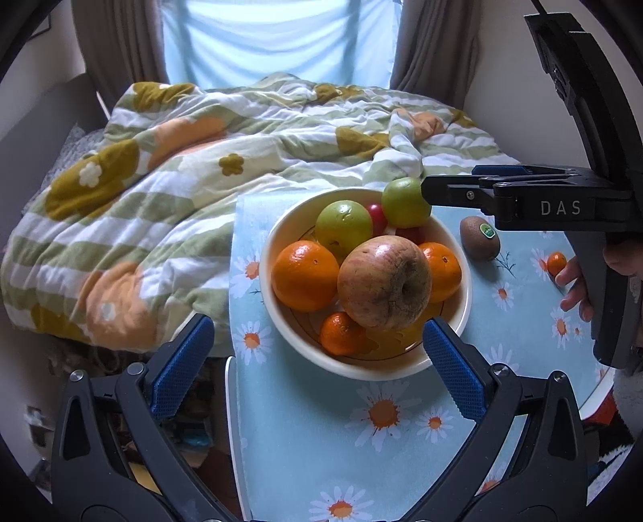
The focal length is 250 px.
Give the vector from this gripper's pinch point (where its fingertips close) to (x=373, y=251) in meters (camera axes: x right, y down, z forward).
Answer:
(0.035, -0.031, 0.028)

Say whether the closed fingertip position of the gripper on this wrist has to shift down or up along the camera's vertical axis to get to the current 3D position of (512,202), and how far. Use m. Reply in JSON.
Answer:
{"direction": "up", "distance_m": 0.053}

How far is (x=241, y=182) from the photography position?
1.943 ft

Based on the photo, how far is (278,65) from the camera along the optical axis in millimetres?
1099

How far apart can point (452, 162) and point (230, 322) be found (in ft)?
2.656

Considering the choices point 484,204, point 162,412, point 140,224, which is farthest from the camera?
point 140,224

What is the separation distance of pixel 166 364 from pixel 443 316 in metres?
0.224

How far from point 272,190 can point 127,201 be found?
0.383m

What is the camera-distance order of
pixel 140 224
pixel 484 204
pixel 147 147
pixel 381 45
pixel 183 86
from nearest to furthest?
pixel 484 204
pixel 140 224
pixel 147 147
pixel 183 86
pixel 381 45

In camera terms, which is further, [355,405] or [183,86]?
[183,86]

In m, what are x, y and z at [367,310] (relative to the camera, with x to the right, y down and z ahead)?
(0.030, 0.041, 0.151)

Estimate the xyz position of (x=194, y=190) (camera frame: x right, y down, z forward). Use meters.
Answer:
(-0.303, -0.135, 0.537)

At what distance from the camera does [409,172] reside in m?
0.554

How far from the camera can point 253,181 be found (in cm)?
59.9

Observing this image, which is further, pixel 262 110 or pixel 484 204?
pixel 262 110

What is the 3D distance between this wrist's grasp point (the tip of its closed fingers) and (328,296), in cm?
6.0

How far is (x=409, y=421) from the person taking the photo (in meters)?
0.163

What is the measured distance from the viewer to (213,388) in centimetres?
57.8

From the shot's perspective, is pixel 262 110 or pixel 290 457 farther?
pixel 262 110

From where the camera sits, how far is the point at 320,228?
0.226m

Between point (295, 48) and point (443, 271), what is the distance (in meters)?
1.410

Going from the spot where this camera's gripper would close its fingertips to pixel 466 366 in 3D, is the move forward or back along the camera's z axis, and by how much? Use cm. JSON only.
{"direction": "back", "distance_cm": 6.2}

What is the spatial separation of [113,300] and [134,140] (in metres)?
0.441

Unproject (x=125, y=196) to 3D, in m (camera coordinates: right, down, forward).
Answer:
(-0.507, -0.128, 0.489)

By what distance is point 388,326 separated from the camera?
15.5 cm

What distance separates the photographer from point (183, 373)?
0.076 m

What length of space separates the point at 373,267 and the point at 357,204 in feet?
0.311
